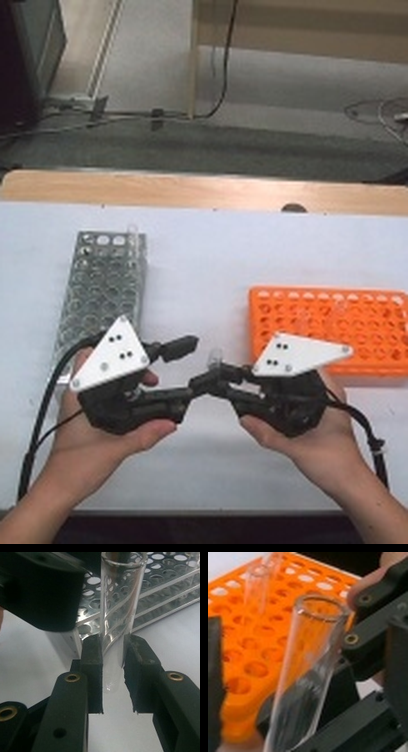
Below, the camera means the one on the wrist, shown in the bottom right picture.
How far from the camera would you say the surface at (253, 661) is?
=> 28.5 centimeters
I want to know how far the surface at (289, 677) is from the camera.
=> 11.6 centimeters
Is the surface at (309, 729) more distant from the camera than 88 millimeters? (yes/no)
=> Yes
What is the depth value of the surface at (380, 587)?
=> 16.6 centimeters
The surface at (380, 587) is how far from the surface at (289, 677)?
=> 7.0 centimeters
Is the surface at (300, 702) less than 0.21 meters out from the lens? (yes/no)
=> Yes
